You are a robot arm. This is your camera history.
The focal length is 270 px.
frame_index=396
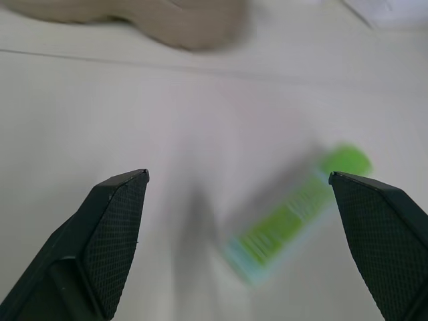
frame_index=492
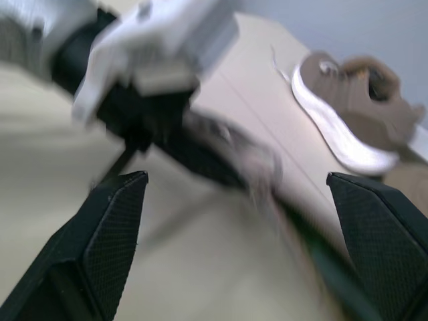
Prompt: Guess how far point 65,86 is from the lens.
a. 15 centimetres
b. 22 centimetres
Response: a.

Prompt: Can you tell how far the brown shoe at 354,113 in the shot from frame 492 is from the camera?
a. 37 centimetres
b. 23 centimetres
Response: a.

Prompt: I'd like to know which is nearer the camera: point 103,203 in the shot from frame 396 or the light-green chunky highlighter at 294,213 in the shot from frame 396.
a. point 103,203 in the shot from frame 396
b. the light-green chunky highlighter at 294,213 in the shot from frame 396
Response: a.

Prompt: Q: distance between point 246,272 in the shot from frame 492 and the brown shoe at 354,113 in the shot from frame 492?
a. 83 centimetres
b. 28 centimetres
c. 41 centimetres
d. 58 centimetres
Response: b.

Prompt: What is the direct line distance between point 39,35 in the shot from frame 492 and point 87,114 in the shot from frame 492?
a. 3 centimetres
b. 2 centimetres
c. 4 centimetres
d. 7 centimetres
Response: c.

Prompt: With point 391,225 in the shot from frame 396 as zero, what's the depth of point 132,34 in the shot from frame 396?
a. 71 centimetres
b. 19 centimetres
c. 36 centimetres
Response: b.

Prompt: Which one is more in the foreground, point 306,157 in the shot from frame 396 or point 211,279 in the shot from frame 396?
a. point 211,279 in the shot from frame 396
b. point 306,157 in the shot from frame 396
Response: a.

